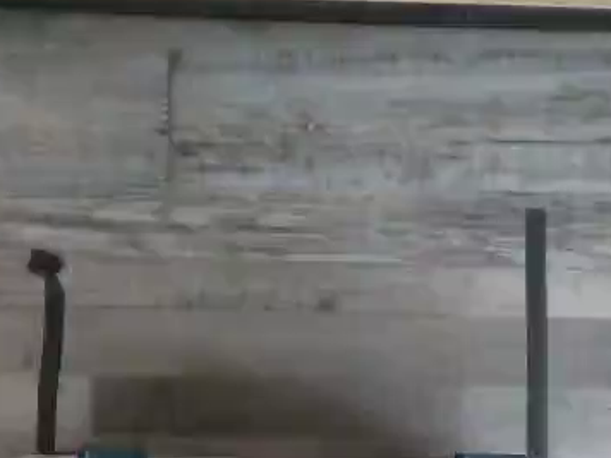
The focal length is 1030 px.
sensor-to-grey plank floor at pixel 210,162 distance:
99.2 centimeters
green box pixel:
green box not visible
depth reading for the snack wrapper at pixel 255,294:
no snack wrapper in this image
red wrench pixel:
red wrench not found
